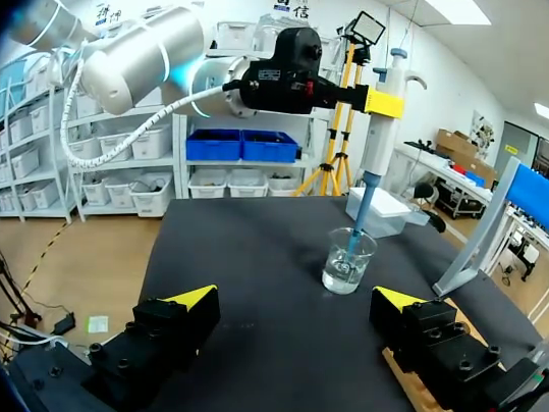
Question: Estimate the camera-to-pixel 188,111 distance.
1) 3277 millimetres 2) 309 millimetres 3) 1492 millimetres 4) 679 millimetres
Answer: 2

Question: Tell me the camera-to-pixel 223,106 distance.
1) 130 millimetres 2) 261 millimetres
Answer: 2

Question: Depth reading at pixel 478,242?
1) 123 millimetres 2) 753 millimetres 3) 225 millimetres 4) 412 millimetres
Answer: 3

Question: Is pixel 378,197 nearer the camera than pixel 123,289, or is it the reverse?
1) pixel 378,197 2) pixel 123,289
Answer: 1

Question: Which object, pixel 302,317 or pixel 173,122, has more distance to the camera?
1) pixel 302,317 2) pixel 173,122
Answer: 2

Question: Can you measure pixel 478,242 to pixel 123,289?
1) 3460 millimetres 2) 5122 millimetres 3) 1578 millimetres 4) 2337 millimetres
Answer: 3

